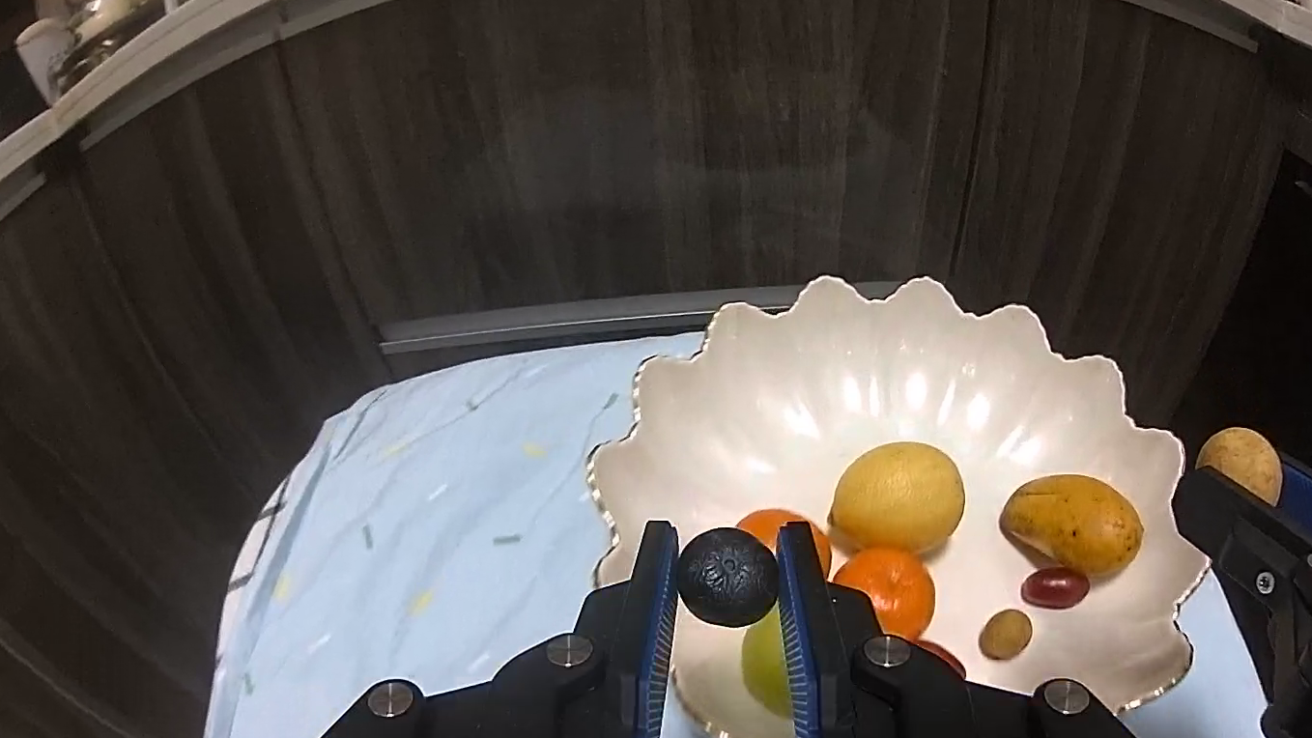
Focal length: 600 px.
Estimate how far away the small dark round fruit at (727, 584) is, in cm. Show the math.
True size ≈ 2.0 cm
Opposite edges: (727, 527), (727, 626)
Apparent size = 626 - 527 = 99 px
Distance = focal length * true size / apparent size = 600 * 2.0 / 99 = 12.1 cm
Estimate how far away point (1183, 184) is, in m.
0.475
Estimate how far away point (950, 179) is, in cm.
48.1
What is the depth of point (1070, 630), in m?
0.231
